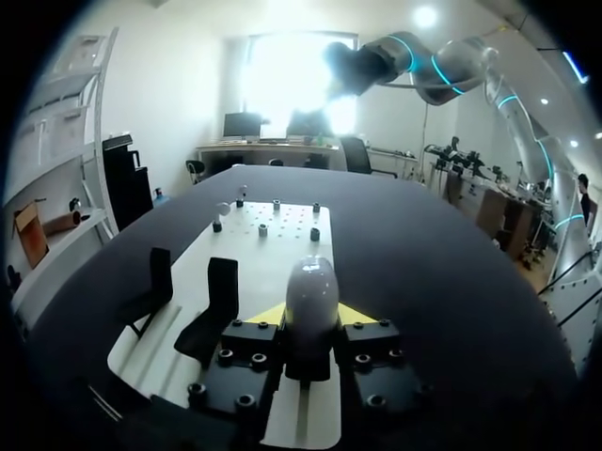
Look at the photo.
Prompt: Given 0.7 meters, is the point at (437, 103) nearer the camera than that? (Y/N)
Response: Y

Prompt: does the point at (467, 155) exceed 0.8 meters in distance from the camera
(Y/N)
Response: Y

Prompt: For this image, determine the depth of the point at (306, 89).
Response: 2.14 meters

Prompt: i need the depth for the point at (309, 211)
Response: 0.30 meters

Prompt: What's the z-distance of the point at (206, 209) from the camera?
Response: 0.30 meters

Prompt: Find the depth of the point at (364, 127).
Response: 2.27 meters

